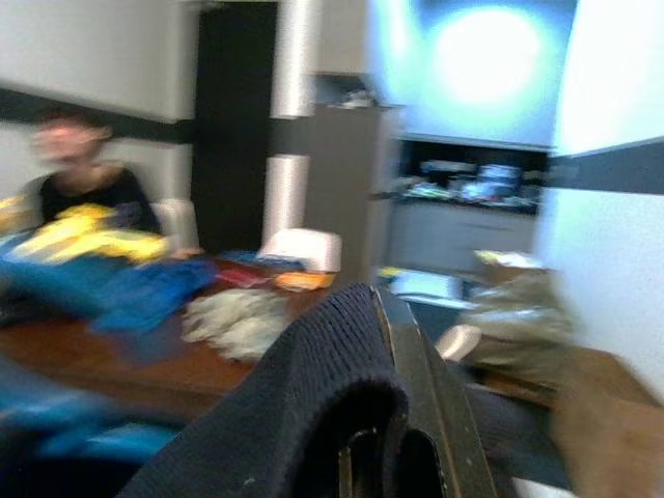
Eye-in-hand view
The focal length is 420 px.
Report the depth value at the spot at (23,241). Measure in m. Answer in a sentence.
The range from the camera to the spot at (23,241) is 0.729 m.

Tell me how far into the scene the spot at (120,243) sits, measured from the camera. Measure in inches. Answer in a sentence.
Looking through the camera, the spot at (120,243) is about 34.8 in away.

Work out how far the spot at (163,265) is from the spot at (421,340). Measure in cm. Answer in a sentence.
A straight line from the spot at (163,265) to the spot at (421,340) would be 94.2 cm long.

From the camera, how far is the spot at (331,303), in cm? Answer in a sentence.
The z-distance from the camera to the spot at (331,303) is 8.5 cm.

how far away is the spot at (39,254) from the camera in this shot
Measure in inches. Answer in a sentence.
From the viewpoint of this photo, the spot at (39,254) is 28.5 in away.

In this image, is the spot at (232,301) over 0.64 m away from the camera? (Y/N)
Y.

